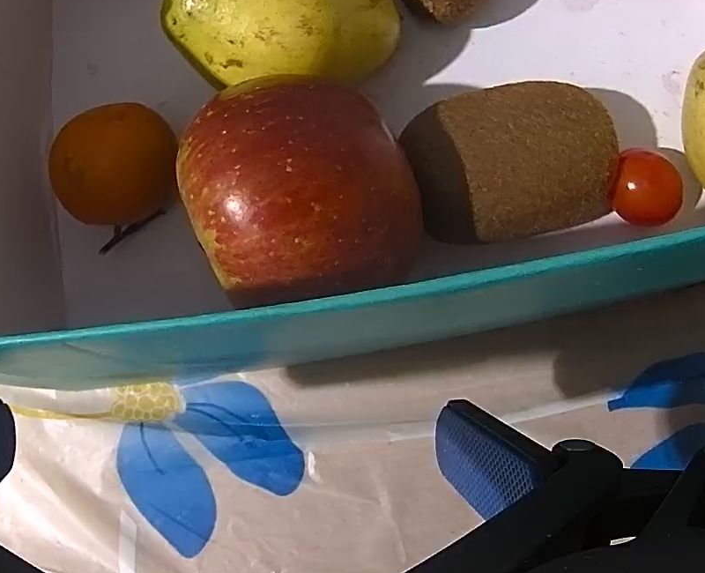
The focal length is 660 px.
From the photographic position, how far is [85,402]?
20.1cm

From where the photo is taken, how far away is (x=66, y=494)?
196 millimetres

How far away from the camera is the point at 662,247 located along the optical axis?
0.327 ft

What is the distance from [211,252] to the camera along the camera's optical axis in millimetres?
150

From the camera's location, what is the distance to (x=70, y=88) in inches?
8.80

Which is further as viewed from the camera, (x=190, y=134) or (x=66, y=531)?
(x=66, y=531)

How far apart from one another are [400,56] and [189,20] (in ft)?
0.26

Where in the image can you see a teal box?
(134,348)

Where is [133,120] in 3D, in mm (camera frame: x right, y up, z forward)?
(-64, 50, 184)

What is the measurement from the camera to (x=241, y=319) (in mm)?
98

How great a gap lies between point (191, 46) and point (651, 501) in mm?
162

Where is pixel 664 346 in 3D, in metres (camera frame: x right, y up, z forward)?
(0.105, -0.020, 0.202)

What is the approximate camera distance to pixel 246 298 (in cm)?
15.4

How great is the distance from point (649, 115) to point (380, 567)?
0.578 feet

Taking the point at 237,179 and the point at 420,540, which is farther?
the point at 420,540

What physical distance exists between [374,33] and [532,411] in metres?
0.12

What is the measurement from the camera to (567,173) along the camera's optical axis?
0.579ft

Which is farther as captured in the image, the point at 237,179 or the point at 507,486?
the point at 237,179
